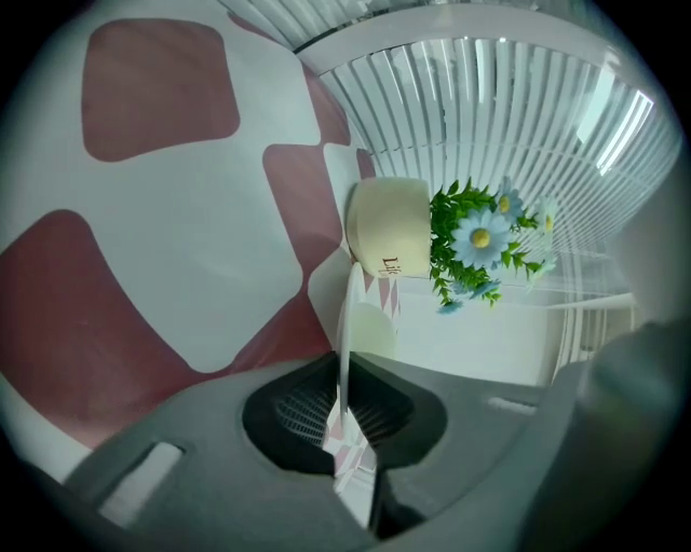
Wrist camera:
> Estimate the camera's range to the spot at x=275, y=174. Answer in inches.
In this image, the depth of the spot at x=275, y=174 is roughly 3.0 in.
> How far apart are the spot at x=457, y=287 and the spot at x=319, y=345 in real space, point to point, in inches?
Taking depth into account, the spot at x=457, y=287 and the spot at x=319, y=345 are 6.0 in apart.
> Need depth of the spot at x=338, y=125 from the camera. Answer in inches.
The spot at x=338, y=125 lies at roughly 4.9 in from the camera.
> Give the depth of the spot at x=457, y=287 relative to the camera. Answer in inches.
The distance from the camera to the spot at x=457, y=287 is 6.1 in.
